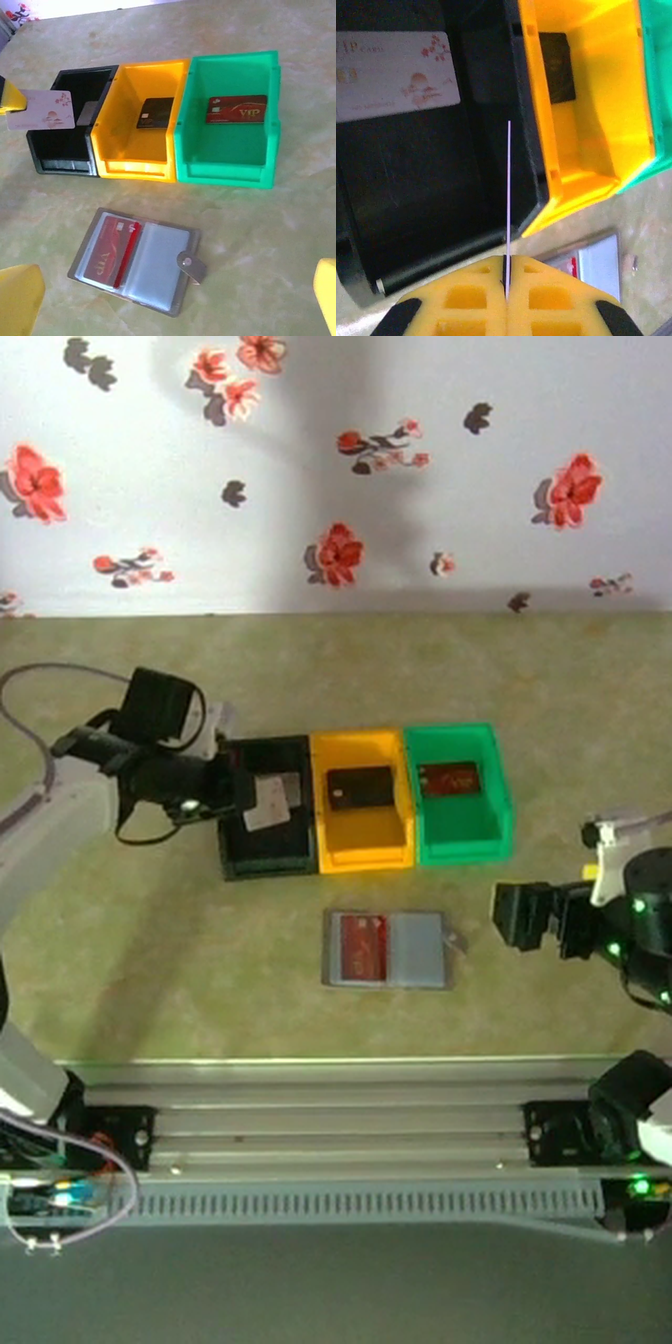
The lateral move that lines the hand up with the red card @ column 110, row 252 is 8.6 centimetres to the left.
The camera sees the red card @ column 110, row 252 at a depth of 36.0 centimetres.
